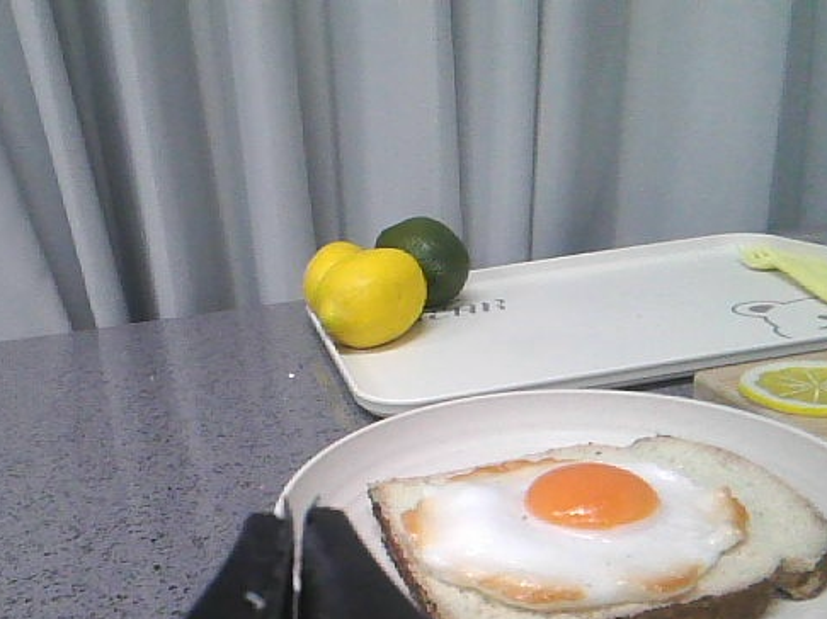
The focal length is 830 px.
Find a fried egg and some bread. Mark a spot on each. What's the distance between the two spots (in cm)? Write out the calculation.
Fried egg: pixel (548, 534), depth ≈ 26.6 cm
Bread: pixel (783, 556), depth ≈ 25.2 cm
Gap across the image ≈ 6.6 cm
Depth gap = 26.6 − 25.2 = 1.4 cm
Straight-line distance = √(gap across the image² + depth gap²) = √(6.6² + 1.4²) = 6.7 cm
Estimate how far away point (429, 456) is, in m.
0.364
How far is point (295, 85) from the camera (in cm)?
68.8
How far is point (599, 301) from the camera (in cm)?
59.1
